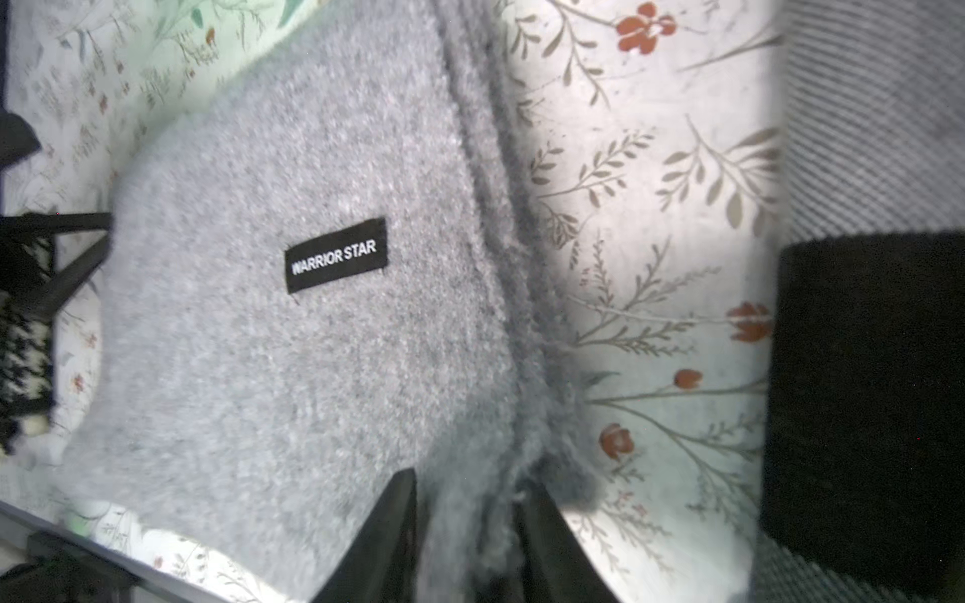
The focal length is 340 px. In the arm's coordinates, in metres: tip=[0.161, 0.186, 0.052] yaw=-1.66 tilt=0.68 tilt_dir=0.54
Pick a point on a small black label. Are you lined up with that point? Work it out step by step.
Small black label: pixel (350, 252)
Going straight down, the gripper lands at: (491, 470)
Error right in the image ~ -0.055 m
Error up in the image ~ 0.068 m
Image right, in the arm's axes = (cos(yaw), sin(yaw)) = (cos(-1.66), sin(-1.66)) = (-0.089, -0.996)
Image up, in the arm's axes = (-sin(yaw), cos(yaw)) = (0.996, -0.089)
Move = error right * image right + error up * image up = -0.055 * (-0.089, -0.996) + 0.068 * (0.996, -0.089) = (0.073, 0.049) m
New position = tip + move = (0.161, 0.186) + (0.073, 0.049) = (0.234, 0.235) m
Length of the move = sqrt(0.073**2 + 0.049**2) = 0.088 m
Lined up (within 0.02 m)? 0.088 >= 0.02, so no
